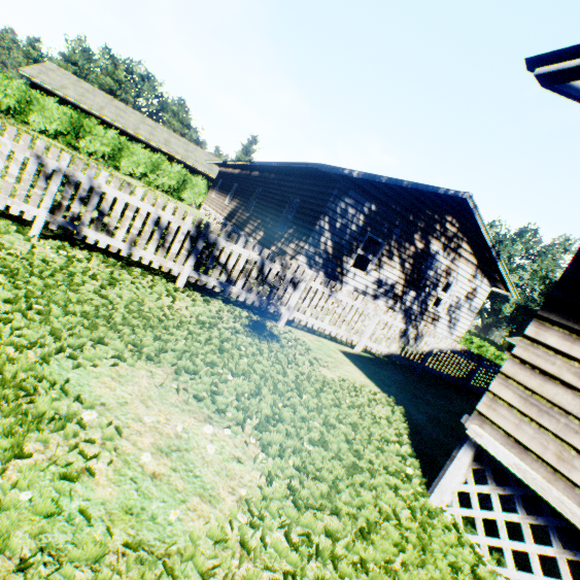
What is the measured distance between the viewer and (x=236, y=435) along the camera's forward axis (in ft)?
10.6

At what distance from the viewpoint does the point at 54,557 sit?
1622 millimetres

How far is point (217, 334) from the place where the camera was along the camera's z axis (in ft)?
16.7

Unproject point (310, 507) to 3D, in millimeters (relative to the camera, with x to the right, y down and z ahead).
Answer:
(167, 1807, 2844)

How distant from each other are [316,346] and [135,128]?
3037cm

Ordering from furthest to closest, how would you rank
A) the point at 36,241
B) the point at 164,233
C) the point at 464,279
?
the point at 464,279, the point at 164,233, the point at 36,241

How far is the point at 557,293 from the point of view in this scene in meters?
3.51

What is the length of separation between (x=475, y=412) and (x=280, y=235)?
35.2ft

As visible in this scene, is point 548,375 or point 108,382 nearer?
point 108,382

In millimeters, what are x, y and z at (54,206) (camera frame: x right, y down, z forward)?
(-5586, -1984, 7502)

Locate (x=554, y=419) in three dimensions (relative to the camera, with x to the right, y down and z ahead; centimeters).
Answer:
(244, 119, 321)

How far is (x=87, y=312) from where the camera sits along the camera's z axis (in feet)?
12.3

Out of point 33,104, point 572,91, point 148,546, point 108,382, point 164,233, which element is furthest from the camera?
point 33,104

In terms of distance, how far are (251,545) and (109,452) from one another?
3.72 ft

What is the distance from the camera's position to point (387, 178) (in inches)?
442

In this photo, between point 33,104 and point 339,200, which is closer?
point 339,200

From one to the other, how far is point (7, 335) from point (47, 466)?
58.8 inches

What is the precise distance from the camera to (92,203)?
535cm

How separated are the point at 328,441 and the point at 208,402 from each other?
155cm

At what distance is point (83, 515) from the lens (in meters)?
1.85

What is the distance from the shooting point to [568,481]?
118 inches

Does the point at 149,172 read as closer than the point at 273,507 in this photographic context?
No

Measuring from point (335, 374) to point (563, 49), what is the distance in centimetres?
529
